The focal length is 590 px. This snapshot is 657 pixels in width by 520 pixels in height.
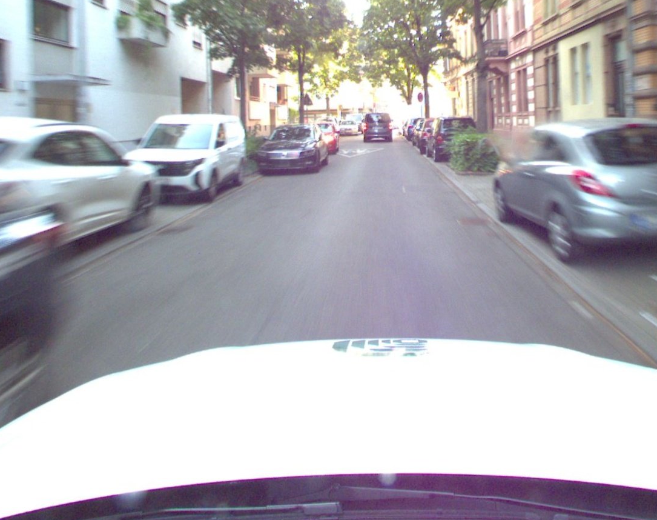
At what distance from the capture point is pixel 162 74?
72.8ft

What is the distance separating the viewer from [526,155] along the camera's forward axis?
739 cm

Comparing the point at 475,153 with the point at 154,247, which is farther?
the point at 475,153

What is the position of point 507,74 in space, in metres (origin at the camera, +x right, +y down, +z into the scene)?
(9.23, -9.15, 28.14)

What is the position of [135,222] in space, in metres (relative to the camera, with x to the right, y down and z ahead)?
(-2.85, -0.61, 9.18)

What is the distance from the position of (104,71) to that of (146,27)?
215 centimetres

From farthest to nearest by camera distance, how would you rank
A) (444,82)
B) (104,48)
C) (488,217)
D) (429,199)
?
(444,82) → (104,48) → (429,199) → (488,217)

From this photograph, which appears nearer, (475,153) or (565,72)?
(475,153)

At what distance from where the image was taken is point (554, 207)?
622 centimetres

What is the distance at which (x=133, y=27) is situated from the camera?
18.1 metres

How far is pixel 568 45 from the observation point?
60.8 ft

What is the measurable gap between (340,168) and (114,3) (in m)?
8.89

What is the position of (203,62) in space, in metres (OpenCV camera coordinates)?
(-5.88, -9.16, 27.00)

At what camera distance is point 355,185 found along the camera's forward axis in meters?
14.1

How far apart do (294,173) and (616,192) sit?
13.4 metres

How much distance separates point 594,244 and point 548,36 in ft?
59.2

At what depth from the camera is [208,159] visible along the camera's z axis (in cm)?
1203

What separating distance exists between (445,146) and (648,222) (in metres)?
14.8

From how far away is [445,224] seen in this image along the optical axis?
8.82 m

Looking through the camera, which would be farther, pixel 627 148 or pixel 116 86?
pixel 116 86

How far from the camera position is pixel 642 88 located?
13.6 metres

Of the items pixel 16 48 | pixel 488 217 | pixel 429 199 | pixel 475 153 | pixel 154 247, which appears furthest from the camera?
pixel 475 153

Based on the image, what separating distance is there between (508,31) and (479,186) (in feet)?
58.2
